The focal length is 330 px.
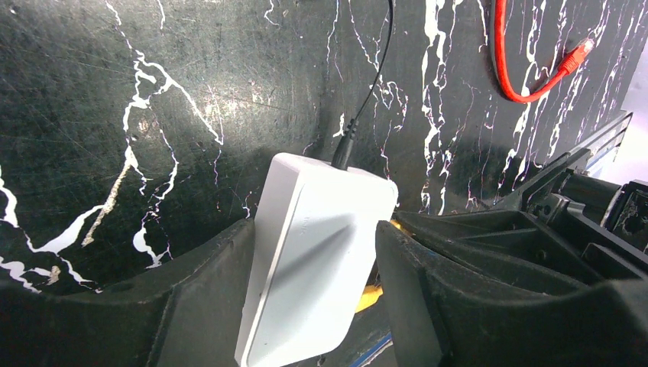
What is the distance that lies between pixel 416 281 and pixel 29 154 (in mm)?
115

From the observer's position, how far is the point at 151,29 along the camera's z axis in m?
0.102

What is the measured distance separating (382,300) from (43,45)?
0.249 meters

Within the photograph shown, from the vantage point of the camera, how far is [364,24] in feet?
0.497

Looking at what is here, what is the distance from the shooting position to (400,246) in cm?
10.7

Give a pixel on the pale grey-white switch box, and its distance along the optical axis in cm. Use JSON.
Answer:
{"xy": [320, 251], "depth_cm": 15.2}

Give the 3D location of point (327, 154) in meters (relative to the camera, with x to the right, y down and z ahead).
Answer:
(0.005, -0.016, 0.165)

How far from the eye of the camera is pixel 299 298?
15.5 centimetres

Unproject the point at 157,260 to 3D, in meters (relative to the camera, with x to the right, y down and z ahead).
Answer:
(-0.063, 0.029, 0.129)

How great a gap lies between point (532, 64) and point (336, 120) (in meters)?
0.219

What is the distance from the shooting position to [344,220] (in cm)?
15.3

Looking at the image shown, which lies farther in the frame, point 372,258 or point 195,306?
point 372,258

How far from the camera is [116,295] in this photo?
0.209 feet

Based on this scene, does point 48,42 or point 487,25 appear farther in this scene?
point 487,25

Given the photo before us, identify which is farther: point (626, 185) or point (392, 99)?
point (626, 185)

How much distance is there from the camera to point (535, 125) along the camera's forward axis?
32.7 cm

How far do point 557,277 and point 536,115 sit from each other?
225 millimetres

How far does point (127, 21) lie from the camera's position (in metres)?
0.097
